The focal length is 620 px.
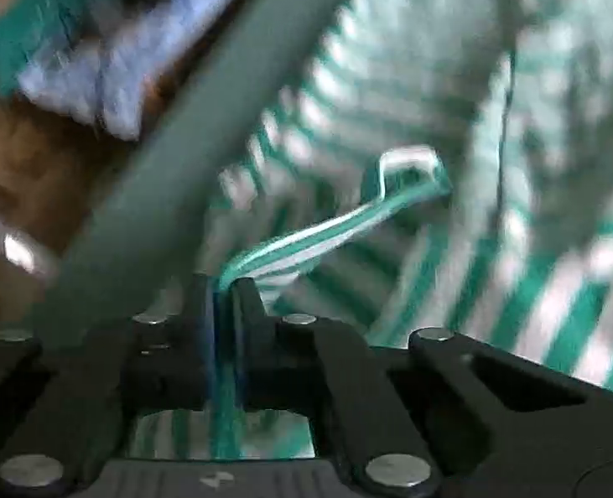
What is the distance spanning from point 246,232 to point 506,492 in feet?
0.830

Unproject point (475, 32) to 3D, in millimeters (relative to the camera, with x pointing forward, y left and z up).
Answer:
(291, -87, 105)

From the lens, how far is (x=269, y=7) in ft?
1.463

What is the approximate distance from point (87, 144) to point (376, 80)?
3.832 ft

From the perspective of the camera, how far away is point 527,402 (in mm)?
78

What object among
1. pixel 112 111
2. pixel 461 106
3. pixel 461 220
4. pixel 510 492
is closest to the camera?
pixel 510 492

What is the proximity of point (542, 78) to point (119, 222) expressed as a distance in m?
0.282

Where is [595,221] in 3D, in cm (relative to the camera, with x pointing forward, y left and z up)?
(18.3, -9.2, 0.5)

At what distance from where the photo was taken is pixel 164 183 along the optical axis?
0.395 meters

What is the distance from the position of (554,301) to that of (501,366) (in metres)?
0.095

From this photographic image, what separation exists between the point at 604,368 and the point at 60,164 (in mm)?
1360

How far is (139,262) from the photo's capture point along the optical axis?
360mm

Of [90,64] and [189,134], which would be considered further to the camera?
[90,64]

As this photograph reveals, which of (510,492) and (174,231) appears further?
(174,231)

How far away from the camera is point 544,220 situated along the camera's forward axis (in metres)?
0.199

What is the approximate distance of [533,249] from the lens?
0.614 ft

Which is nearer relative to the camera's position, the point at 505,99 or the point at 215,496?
the point at 215,496

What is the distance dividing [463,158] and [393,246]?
0.144 ft

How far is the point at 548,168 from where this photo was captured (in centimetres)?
21.5

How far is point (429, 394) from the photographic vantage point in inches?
3.30

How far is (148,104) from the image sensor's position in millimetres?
564

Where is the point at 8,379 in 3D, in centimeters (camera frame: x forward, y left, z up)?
(7.4, 3.8, -1.8)

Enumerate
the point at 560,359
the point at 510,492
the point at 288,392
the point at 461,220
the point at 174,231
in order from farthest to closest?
1. the point at 174,231
2. the point at 461,220
3. the point at 560,359
4. the point at 288,392
5. the point at 510,492
